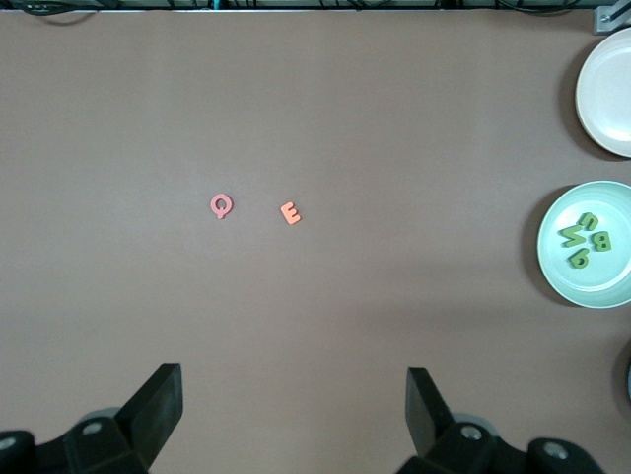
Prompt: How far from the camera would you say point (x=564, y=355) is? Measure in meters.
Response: About 0.618 m from the camera.

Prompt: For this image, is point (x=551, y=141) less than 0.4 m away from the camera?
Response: no

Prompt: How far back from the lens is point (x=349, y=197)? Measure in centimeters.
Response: Its depth is about 61.2 cm.

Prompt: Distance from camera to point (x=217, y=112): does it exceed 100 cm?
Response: no

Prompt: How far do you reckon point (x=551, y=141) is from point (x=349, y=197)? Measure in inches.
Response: Close to 13.3 in.

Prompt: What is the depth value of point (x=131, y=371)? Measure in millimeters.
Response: Somewhere near 618 mm.

